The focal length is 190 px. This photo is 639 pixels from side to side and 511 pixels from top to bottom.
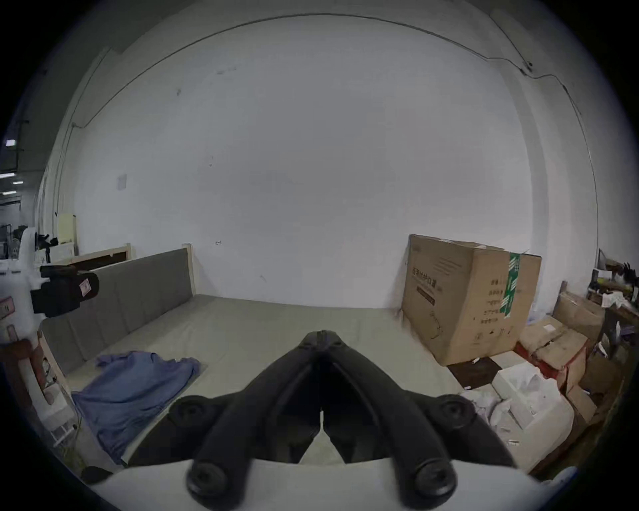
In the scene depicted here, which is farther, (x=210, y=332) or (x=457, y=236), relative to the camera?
(x=457, y=236)

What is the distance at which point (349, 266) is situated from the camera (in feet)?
3.81

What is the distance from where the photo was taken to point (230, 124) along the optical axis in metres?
1.02

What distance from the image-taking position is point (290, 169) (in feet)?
3.52

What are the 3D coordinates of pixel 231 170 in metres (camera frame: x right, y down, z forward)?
(-0.580, -0.566, 1.085)

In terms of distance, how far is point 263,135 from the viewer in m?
1.04

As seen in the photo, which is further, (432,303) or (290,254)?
(290,254)

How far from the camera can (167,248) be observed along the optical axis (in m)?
1.20

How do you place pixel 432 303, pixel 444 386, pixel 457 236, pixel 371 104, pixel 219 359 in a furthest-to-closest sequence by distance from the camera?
pixel 457 236, pixel 371 104, pixel 432 303, pixel 219 359, pixel 444 386

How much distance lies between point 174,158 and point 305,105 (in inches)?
42.42

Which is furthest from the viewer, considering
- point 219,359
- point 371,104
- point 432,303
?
point 371,104

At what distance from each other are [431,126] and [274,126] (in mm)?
1069

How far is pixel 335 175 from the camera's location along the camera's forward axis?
1.07 m

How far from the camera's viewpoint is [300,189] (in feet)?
3.58

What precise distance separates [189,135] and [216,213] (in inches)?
28.48

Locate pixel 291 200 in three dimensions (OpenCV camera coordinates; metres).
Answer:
(-0.168, -0.334, 1.106)

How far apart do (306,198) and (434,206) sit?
830 mm

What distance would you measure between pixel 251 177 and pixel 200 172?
16.97 inches

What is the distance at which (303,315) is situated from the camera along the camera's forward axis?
1063 mm

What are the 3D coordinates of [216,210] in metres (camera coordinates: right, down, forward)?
(-0.694, -0.306, 1.137)

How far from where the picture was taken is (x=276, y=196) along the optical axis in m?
1.11

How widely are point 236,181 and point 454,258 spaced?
1279 mm
